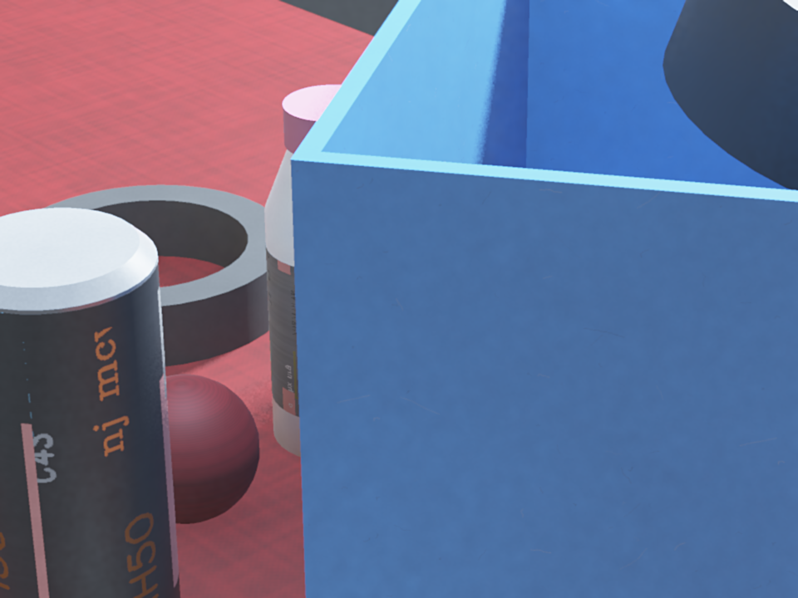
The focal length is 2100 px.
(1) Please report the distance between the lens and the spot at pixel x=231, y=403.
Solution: Roughly 63.4 cm.
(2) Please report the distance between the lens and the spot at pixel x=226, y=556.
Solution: Roughly 63.2 cm.
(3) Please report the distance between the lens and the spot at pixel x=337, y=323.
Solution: Roughly 48.7 cm.
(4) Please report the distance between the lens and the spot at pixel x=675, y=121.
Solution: Roughly 76.1 cm.
